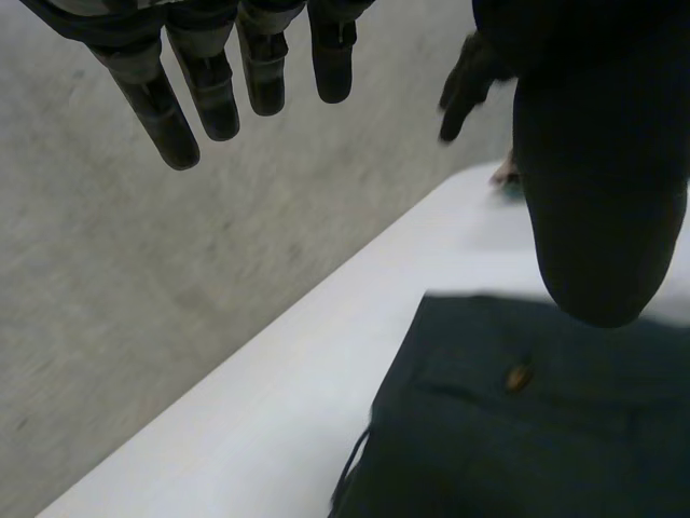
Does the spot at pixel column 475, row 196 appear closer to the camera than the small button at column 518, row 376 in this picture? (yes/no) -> No.
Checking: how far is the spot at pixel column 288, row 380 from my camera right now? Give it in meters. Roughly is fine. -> About 0.49 m.
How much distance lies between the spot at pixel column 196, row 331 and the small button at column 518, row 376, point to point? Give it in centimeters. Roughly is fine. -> About 46 cm.
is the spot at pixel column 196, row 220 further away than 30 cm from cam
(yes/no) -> Yes.
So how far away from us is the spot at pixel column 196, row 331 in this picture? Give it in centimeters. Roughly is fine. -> About 61 cm.
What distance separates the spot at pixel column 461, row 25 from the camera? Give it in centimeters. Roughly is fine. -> About 96 cm.
